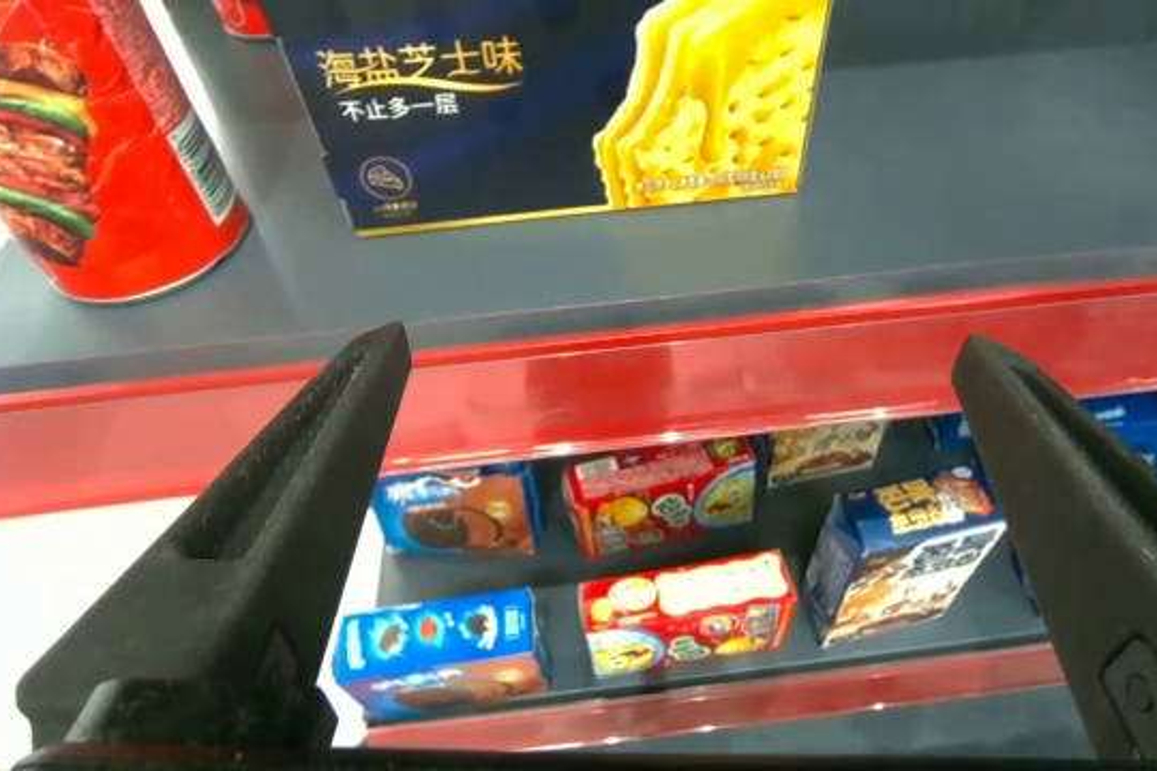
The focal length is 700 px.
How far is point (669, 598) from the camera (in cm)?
46.7
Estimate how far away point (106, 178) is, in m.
0.191
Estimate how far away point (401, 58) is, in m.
0.191
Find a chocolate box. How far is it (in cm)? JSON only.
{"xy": [684, 613], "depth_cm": 46.1}
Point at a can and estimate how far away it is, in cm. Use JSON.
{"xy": [80, 146], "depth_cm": 18.4}
